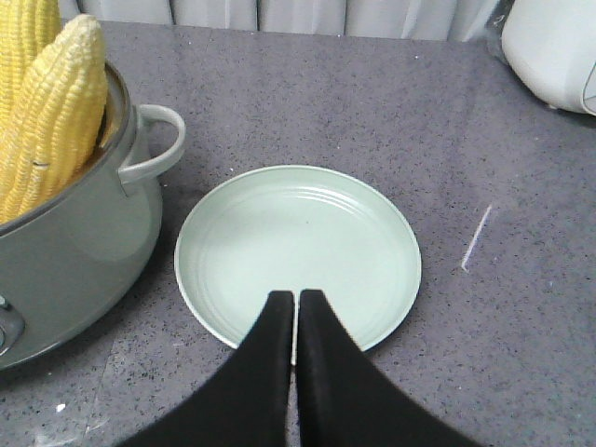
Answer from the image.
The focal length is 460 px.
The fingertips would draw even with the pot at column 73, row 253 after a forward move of fifteen centimetres.
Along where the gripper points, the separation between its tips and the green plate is twenty-eight centimetres.
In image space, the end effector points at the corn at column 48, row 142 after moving up.
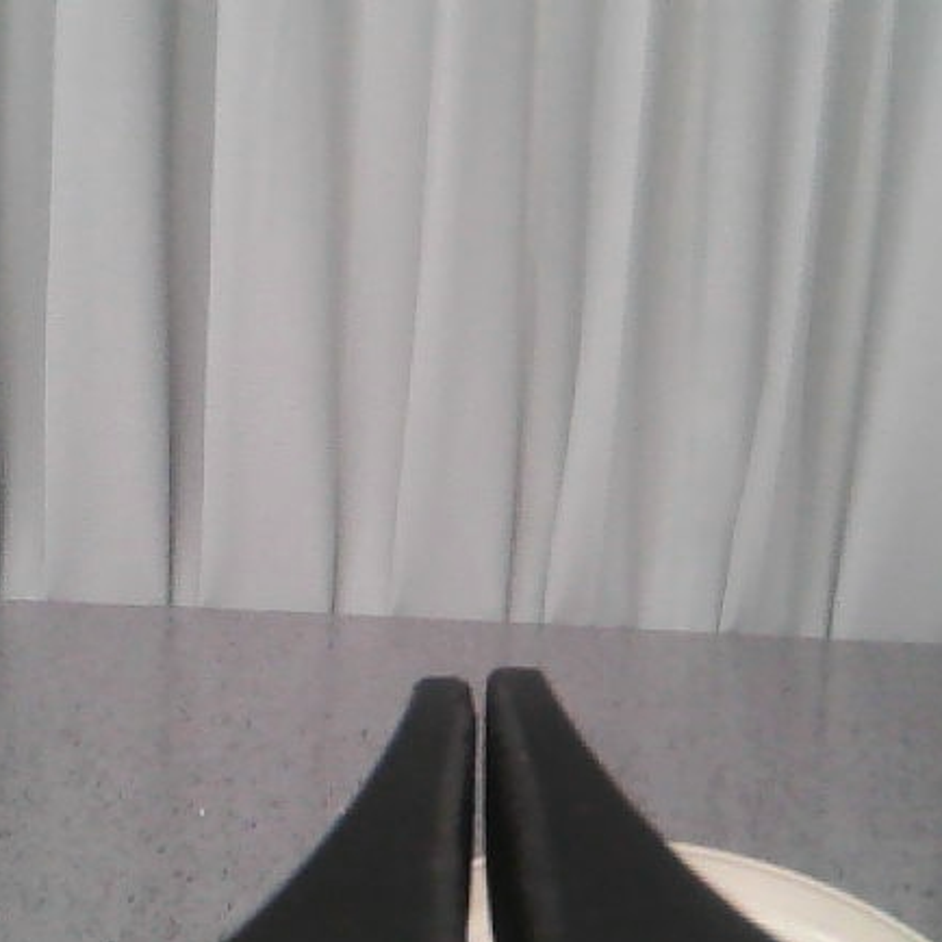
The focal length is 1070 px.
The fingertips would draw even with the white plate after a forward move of eighteen centimetres.
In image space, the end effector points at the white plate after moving down.
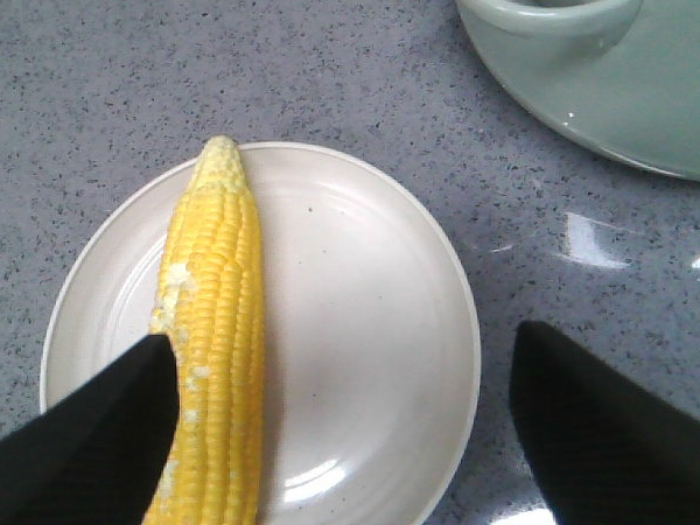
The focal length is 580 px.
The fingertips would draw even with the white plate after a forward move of twelve centimetres.
